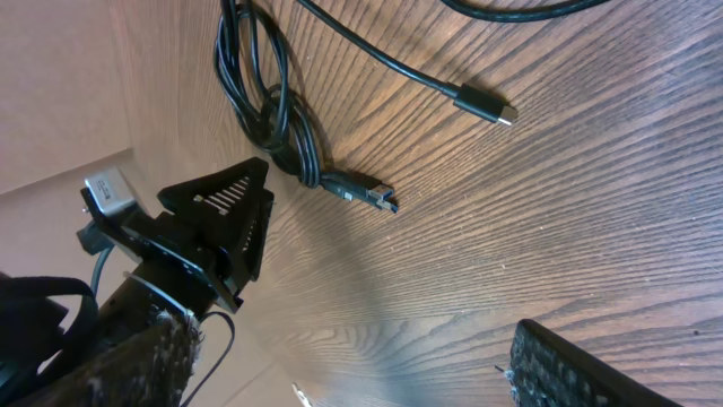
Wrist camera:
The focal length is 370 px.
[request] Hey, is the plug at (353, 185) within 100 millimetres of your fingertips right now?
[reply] No.
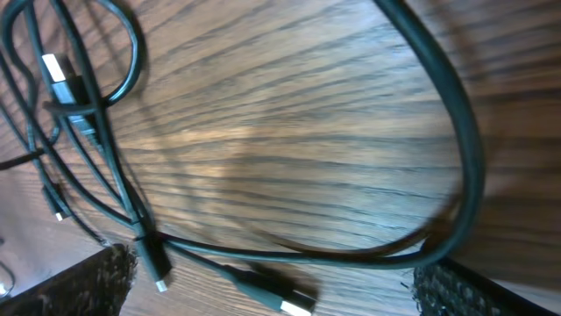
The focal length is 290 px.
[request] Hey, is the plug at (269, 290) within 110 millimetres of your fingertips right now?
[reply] Yes.
